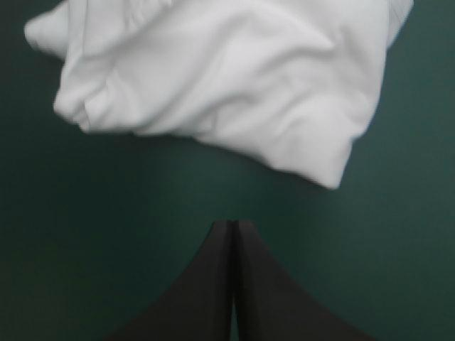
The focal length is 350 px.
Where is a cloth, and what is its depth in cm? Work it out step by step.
Pixel: (307, 77)
Edges: (57, 94), (379, 94)
Apparent size = 379 − 57 = 322 px
Real size ≈ 23.0 cm
Depth = focal length × real size ÷ apparent size = 350 × 23.0 ÷ 322 = 25.0 cm
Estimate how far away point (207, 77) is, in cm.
25.1
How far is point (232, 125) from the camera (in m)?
0.261
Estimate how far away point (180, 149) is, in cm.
28.1
